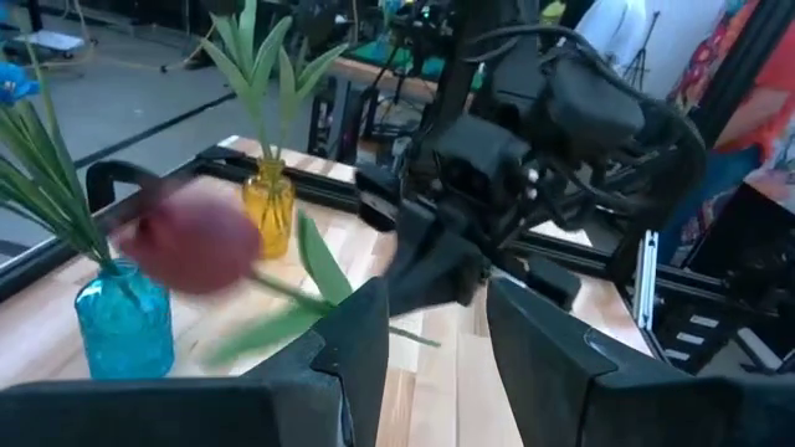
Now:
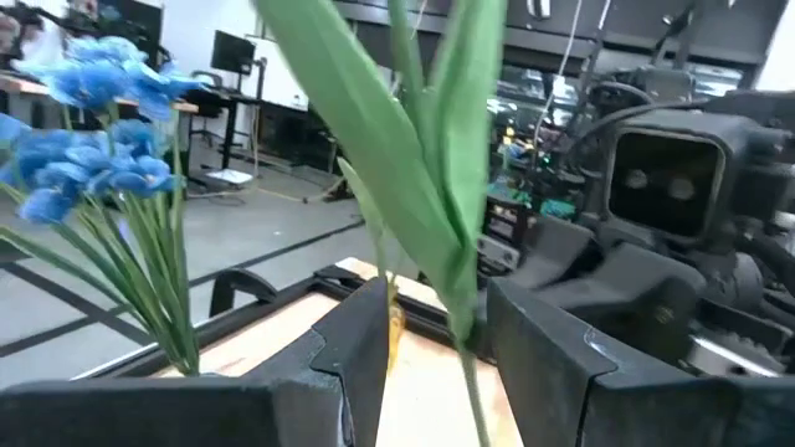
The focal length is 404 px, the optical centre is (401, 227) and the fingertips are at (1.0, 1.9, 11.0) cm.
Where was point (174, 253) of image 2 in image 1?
[58, 159]
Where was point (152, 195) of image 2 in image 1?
[15, 102]
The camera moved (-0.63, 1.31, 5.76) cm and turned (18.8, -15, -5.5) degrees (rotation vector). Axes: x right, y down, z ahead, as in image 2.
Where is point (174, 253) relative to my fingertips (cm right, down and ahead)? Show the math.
Match in image 1: (58, 159)
Lens distortion: small
Without the rotation = (58, 159) rotated by (-18.8, 15, 5.5) degrees = (213, 271)
Disparity in x = 213 - 174 = 39 px
Pixels from centre = 213 - 401 = -188 px
Depth = (focal length * move right - pixels from centre * move ahead) / disparity = (404 * (-0.63) - (-188) * 5.76) / 39 = (-254.52 - (-1082.88)) / 39 = 828.36 / 39 = 21.2 cm
Right of the camera = (x - centre x) * depth / focal length = (174 - 401) * 21.2 / 404 = -11.9 cm
Down from the camera = (y - centre y) * depth / focal length = (253 - 227) * 21.2 / 404 = 1.4 cm
Offset = (right, down, depth) - fingertips = (-11.9, 1.4, 21.2) - (1.0, 1.9, 11.0) = (-12.9, -0.5, 10.2) cm
If I closed now, would that point be between the fingertips? no
